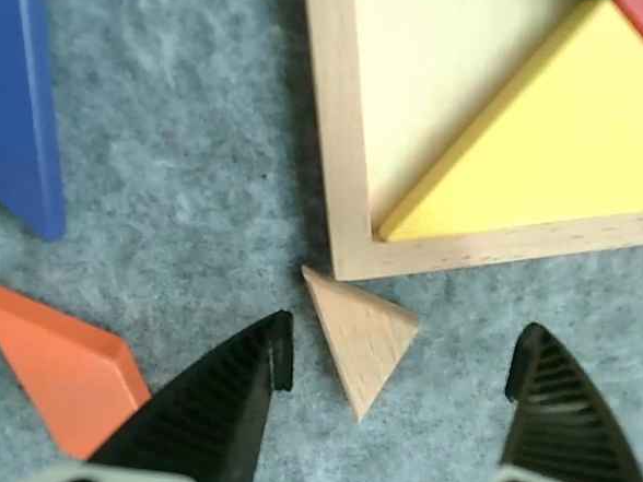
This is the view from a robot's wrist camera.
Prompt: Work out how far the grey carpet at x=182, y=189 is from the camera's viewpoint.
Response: 11.6 cm, roughly.

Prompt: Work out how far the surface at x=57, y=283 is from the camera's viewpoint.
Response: 12.2 cm, roughly.

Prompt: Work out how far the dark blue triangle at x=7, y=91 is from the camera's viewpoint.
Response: 9.7 cm, roughly.

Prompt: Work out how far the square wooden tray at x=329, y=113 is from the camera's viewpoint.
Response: 10.5 cm, roughly.

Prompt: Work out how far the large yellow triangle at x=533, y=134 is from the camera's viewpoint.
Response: 11.1 cm, roughly.

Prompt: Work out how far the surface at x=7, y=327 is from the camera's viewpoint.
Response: 11.5 cm, roughly.

